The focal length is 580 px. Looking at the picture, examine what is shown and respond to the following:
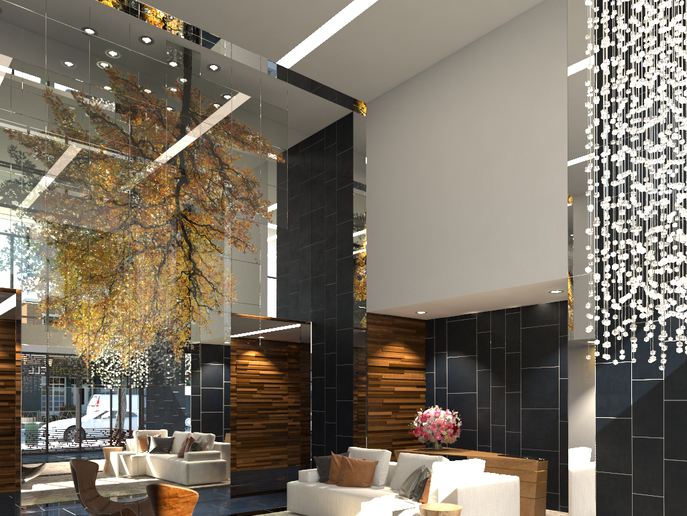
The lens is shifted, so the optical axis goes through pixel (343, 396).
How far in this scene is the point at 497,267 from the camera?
6.91 m

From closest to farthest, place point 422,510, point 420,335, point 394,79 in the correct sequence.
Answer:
point 422,510 < point 394,79 < point 420,335

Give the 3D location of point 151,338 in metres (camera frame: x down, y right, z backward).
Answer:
(-0.70, -2.32, -7.00)

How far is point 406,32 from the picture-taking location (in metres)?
7.02

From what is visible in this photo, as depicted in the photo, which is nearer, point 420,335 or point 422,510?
point 422,510

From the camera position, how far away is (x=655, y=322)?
5.54m

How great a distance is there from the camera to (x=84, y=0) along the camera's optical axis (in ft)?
21.2

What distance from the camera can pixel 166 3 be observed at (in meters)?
6.51

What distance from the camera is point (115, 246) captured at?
6720mm

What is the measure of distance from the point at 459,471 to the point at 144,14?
628 cm

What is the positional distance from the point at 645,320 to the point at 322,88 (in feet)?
18.3

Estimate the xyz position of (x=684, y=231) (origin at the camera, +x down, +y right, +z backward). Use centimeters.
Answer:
(-153, 316, -535)

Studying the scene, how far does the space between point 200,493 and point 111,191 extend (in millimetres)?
4178

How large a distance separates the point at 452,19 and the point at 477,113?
107 cm

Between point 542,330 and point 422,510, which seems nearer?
point 422,510

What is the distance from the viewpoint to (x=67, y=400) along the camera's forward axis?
7.23 metres

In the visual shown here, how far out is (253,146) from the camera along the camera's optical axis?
7.93 m

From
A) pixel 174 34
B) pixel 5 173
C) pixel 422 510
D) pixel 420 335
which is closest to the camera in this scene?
pixel 422 510

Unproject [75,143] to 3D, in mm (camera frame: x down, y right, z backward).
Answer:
(-2822, -2985, -6443)

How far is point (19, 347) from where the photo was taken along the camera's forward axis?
275 inches

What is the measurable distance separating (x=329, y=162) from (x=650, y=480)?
6.74 meters

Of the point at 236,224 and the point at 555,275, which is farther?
the point at 236,224

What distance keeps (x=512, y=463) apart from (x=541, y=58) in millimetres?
4690
